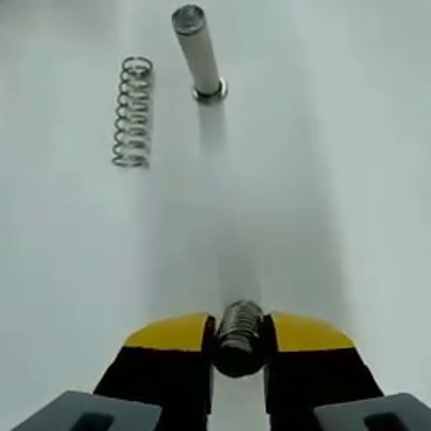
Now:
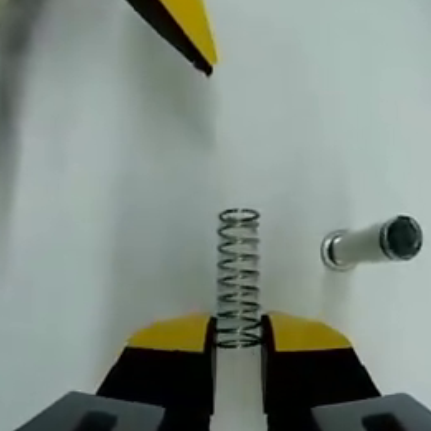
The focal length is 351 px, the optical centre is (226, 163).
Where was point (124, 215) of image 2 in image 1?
[56, 107]
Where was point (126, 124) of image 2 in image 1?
[56, 47]
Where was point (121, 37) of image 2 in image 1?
out of view
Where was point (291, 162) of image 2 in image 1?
[174, 43]
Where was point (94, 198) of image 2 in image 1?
[36, 102]
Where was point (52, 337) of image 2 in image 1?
[8, 216]
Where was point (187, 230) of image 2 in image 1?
[99, 105]
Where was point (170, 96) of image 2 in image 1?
[86, 21]
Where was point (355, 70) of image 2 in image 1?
out of view
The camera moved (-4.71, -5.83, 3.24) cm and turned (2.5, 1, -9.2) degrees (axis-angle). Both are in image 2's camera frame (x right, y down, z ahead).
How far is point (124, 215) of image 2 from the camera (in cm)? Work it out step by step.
Match in image 1: (56, 107)
Lens distortion: too large to triangulate
Depth by eye ≈ 13.8 cm
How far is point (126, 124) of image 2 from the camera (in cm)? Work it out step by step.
Match in image 1: (56, 47)
Lens distortion: too large to triangulate
Depth by eye ≈ 15.0 cm
